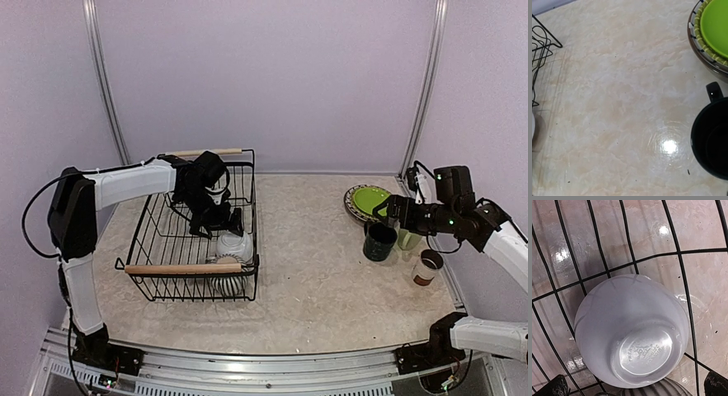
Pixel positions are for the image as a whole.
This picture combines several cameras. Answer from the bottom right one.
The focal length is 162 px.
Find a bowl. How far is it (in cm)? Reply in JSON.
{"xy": [631, 331], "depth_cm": 10.7}
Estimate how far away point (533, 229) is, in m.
0.132
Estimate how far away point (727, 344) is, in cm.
27.1
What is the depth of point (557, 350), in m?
0.169
